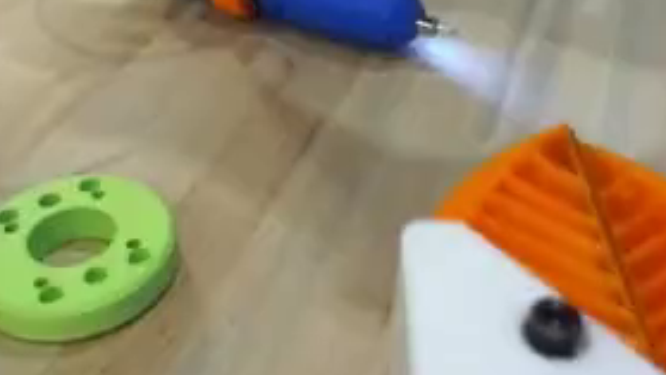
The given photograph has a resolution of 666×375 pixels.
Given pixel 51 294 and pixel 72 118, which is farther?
pixel 72 118

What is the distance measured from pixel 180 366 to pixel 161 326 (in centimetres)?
2.4

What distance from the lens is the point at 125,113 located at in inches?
19.49

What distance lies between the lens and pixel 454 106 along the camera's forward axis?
0.499 m

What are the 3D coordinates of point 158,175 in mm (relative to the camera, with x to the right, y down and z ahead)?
(-89, -7, 451)

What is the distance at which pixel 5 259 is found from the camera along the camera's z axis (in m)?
0.377

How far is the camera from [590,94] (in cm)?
50.7

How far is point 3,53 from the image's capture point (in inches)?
21.59

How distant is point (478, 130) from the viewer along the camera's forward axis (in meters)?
0.480

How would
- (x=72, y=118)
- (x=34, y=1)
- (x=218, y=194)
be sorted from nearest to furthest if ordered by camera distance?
1. (x=218, y=194)
2. (x=72, y=118)
3. (x=34, y=1)

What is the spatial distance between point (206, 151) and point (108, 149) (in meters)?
0.053

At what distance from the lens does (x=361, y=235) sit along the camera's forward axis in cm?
41.6

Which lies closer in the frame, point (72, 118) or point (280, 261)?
point (280, 261)

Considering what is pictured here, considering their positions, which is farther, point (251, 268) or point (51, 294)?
point (251, 268)

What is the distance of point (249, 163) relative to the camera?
0.459 metres

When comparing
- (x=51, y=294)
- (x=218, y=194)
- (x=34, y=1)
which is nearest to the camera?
(x=51, y=294)

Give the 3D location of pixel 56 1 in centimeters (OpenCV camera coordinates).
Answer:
(-19.2, -13.0, 60.3)

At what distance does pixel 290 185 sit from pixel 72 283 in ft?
0.403

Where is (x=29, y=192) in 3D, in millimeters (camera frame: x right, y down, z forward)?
(-140, 2, 410)

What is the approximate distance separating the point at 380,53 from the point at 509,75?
82 millimetres

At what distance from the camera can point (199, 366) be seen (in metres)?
0.358

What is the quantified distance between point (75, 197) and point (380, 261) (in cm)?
14.4

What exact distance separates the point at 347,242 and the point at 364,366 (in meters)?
0.072
